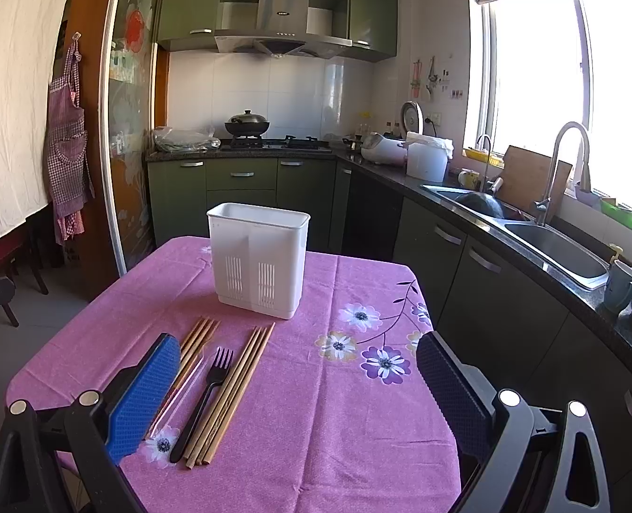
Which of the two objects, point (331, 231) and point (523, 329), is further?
point (331, 231)

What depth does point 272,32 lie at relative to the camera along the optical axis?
1473mm

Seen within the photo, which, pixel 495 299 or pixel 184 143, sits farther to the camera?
pixel 184 143

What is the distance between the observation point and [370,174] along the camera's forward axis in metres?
1.381

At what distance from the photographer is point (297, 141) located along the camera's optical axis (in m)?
2.000

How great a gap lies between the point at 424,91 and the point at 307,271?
174.4cm

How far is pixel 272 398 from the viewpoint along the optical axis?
0.311 metres

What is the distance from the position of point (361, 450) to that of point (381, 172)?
4.229ft

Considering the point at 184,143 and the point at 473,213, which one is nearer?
the point at 473,213

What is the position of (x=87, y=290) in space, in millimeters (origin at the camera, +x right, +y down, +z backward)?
(-1500, 229, -1473)

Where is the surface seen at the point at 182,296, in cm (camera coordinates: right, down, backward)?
(-23.2, 7.0, -46.6)

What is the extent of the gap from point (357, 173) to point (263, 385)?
142.8cm

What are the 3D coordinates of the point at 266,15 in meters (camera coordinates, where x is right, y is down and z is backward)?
(-0.313, -1.706, -1.508)

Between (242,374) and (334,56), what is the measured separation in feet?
8.090

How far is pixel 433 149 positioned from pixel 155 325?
1.307 metres

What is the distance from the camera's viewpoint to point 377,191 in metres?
1.346

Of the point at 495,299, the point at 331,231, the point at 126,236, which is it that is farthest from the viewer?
the point at 331,231

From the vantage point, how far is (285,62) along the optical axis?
77.13 inches

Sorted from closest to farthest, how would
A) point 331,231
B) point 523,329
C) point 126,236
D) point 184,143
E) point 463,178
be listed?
point 523,329 → point 463,178 → point 126,236 → point 184,143 → point 331,231

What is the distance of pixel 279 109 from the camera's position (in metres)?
2.124

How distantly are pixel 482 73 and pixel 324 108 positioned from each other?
134.2 centimetres

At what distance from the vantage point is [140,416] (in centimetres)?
7.0

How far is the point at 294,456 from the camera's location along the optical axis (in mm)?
245
